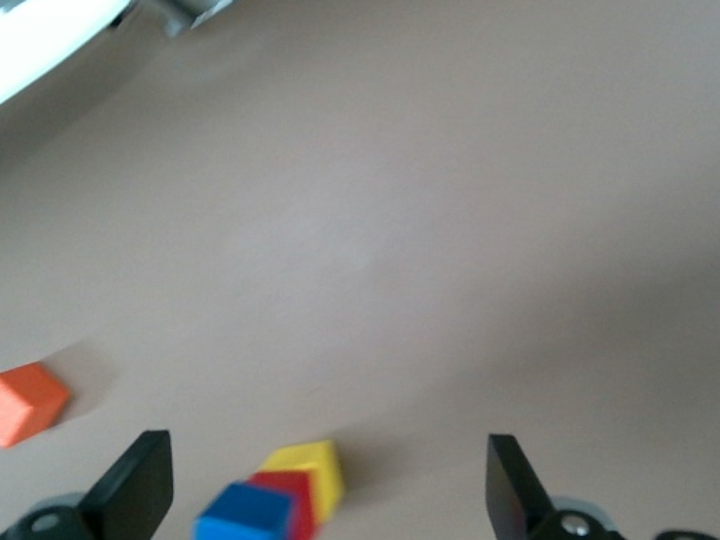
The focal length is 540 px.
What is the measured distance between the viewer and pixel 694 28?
380 millimetres

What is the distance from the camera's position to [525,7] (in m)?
0.40

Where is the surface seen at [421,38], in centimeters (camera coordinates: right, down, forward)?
(5.0, -18.7, 42.3)

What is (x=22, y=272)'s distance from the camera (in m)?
0.52

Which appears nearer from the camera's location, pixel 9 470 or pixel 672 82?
pixel 672 82

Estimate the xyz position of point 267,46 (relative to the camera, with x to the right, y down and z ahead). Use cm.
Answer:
(-7.8, -19.0, 45.0)

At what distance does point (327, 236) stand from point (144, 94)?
21.1 centimetres

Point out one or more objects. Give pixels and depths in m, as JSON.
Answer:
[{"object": "red block", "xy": [302, 519], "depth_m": 0.379}]

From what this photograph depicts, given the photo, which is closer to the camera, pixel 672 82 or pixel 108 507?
pixel 108 507

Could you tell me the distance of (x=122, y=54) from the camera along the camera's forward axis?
478mm

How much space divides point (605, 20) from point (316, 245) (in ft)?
0.94

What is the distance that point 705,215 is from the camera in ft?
1.28

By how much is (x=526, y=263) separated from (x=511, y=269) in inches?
0.49

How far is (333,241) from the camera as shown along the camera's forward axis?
453 millimetres

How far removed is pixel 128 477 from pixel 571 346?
36.7cm

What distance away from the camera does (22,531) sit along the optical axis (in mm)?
106

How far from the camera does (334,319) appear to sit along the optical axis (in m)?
0.46

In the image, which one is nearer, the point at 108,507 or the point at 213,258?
the point at 108,507
